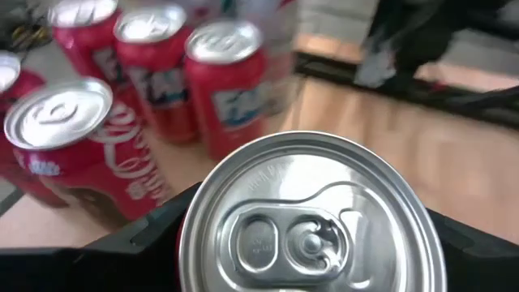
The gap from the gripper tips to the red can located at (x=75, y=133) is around 0.113 meters.
